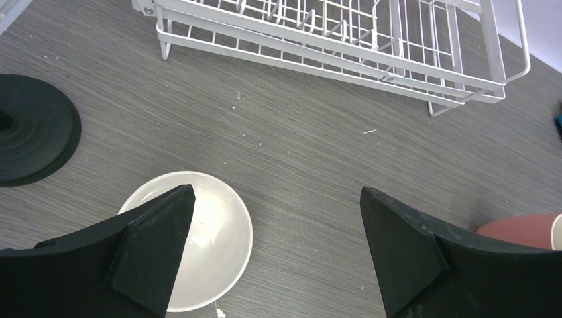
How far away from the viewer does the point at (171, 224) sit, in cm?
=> Roughly 12.1 centimetres.
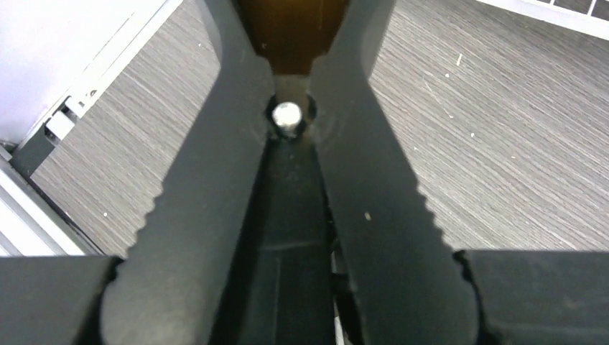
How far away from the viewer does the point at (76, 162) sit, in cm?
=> Roughly 29.1 centimetres.
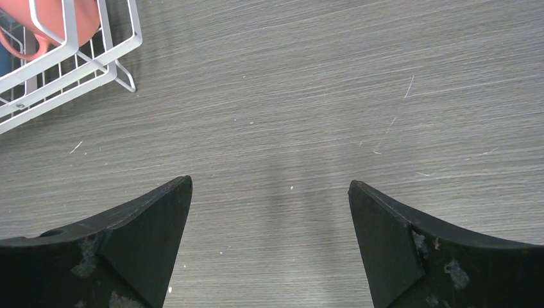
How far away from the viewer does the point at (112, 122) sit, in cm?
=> Roughly 37.8 centimetres.
